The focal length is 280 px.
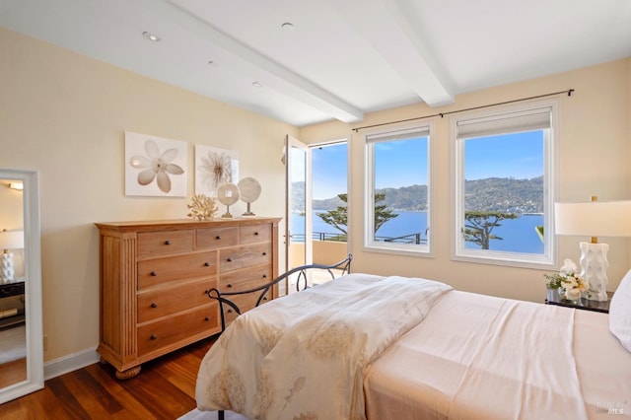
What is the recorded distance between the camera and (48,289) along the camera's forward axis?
87.7 inches

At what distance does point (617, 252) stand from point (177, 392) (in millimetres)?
3832

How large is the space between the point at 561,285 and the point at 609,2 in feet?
6.50

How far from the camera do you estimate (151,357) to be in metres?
2.30

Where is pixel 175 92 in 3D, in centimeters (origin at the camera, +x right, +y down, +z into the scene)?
(-149, -125, 300)

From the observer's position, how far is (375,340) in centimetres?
124

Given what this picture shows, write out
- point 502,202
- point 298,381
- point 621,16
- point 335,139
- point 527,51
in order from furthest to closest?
point 335,139, point 502,202, point 527,51, point 621,16, point 298,381

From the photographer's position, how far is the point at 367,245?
397 centimetres

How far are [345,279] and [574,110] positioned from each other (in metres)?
2.70

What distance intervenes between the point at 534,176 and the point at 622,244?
906 millimetres

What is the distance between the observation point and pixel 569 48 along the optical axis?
235 centimetres

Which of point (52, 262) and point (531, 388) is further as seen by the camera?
point (52, 262)

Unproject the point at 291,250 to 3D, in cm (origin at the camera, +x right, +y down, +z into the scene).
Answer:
(-36, 60, 416)

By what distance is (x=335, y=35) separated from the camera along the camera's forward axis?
7.09 feet

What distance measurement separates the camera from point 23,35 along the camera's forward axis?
82.3 inches

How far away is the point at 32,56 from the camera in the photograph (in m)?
2.14

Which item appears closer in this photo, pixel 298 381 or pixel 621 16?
pixel 298 381

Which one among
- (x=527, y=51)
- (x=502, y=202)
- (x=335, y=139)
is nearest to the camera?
(x=527, y=51)

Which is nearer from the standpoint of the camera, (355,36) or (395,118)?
(355,36)

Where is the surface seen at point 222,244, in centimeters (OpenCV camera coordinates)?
(-94, 34, 285)

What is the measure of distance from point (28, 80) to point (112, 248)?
4.60 feet

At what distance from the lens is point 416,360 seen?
1185 mm

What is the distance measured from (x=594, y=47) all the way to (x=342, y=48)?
2066 mm
